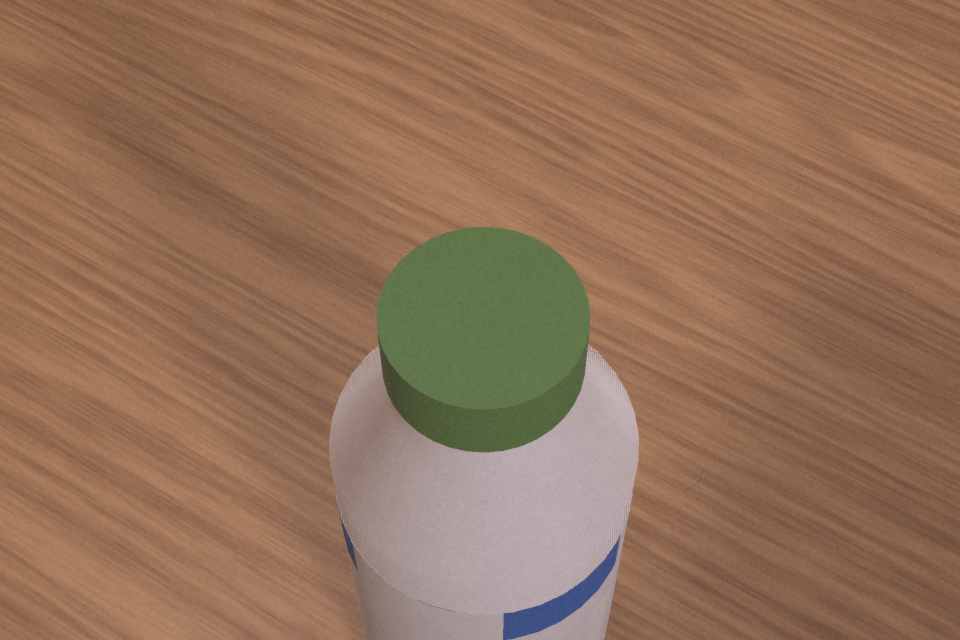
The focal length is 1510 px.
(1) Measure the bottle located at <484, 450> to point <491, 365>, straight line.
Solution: About 14 mm apart.
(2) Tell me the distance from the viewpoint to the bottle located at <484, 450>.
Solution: It's roughly 214 mm from the lens.
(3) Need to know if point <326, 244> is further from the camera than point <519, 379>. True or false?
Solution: True.
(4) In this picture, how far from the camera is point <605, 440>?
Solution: I'd say 231 mm.
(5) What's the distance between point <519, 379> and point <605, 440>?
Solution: It comes to 31 mm.
